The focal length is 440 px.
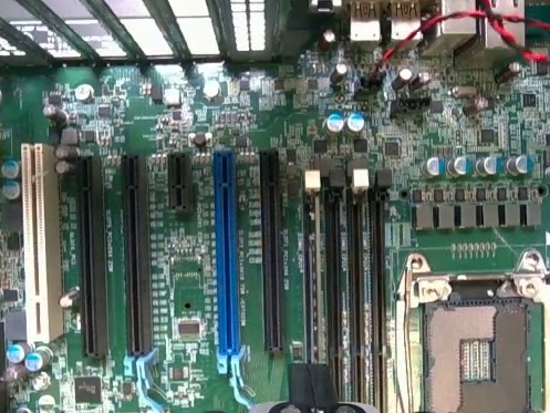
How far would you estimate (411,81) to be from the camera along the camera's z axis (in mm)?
202

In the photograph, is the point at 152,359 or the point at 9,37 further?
the point at 152,359

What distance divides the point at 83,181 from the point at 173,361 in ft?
0.302

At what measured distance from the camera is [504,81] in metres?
0.205

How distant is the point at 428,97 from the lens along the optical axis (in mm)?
196

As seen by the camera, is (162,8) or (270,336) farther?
(270,336)

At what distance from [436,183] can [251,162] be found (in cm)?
8.8

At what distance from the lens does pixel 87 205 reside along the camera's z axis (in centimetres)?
19.3

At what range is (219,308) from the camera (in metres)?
0.195

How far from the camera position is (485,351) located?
20.5 centimetres

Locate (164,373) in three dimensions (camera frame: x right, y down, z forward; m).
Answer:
(-0.052, 0.078, 0.202)

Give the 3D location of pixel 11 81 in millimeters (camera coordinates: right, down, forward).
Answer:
(-122, -58, 201)

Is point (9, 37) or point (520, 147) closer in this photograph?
point (9, 37)

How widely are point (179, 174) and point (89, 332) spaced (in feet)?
0.269

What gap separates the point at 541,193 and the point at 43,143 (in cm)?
23.6

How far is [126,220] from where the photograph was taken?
194 millimetres

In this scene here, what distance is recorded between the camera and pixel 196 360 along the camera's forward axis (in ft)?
0.664

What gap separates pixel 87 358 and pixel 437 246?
0.171 meters

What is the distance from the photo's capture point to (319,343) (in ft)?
0.665

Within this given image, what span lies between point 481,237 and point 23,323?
0.217 m

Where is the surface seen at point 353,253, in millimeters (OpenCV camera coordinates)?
(37, 22, 203)
